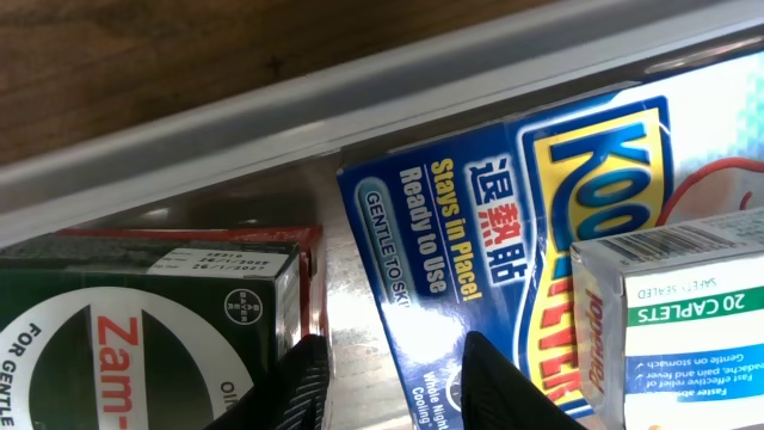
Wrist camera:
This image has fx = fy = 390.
Which direction along the image's vertical axis must the gripper shift to point at the green box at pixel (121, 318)? Format: JSON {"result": "up"}
distance left right from fingers to the green box, in millimeters? Format: JSON Positive means right. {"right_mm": -52}
